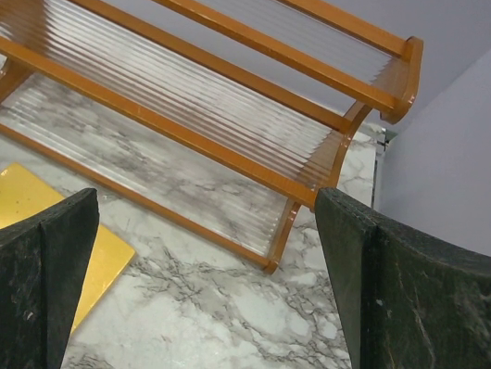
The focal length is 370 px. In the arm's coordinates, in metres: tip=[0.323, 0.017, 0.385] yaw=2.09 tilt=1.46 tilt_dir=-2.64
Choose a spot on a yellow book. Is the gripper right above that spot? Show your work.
Yellow book: at (15, 196)
Where the gripper would land: (151, 323)
Gap right in the picture ≈ -0.195 m
Gap up in the picture ≈ 0.148 m
Picture right, in the arm's axes = (cos(yaw), sin(yaw)) = (cos(2.09), sin(2.09)) = (-0.496, 0.868)
Picture up, in the arm's axes = (-sin(yaw), cos(yaw)) = (-0.868, -0.496)
Move = gap right * picture right + gap up * picture up = -0.195 * (-0.496, 0.868) + 0.148 * (-0.868, -0.496) = (-0.032, -0.243) m
New position = tip + move = (0.323, 0.017) + (-0.032, -0.243) = (0.291, -0.226) m
Distance to move = sqrt((-0.032)^2 + (-0.243)^2) = 0.245 m
Lined up (within 0.02 m)? 0.245 >= 0.02, so no
